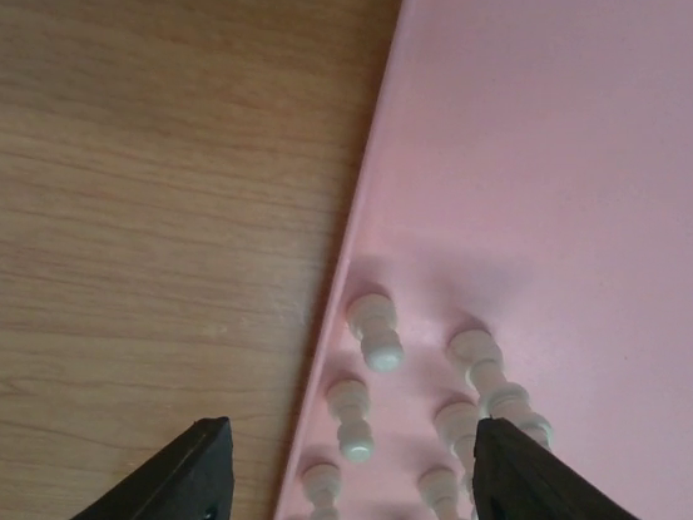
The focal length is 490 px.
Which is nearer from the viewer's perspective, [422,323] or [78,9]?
[78,9]

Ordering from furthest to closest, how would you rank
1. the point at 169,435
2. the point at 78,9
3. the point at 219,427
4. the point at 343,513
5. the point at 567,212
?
the point at 343,513 > the point at 169,435 > the point at 567,212 > the point at 78,9 > the point at 219,427

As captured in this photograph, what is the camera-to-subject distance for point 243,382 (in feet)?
0.567

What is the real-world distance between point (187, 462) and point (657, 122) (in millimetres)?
156

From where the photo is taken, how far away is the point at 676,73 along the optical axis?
5.54 inches

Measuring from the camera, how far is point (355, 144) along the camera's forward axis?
142mm

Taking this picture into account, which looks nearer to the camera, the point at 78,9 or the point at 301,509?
the point at 78,9

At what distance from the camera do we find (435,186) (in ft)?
0.483

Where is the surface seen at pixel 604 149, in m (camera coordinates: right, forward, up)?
(0.079, 0.148, 0.034)

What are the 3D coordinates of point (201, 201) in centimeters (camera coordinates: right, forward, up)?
(-4.3, 14.4, 1.7)

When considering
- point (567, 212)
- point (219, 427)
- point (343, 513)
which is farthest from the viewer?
point (343, 513)

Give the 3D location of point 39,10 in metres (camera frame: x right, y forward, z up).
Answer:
(-0.075, 0.120, 0.061)

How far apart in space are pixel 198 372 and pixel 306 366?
1.47 inches

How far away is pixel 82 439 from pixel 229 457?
0.128m

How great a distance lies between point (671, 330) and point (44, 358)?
0.222 m

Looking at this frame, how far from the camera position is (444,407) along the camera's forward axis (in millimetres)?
184

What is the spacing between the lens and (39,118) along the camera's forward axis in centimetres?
13.0

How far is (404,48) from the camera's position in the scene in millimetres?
129

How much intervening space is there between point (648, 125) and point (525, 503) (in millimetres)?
131

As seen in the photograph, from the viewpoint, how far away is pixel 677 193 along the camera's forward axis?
157 mm

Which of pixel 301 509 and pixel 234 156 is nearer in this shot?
pixel 234 156

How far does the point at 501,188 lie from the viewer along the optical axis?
150 millimetres
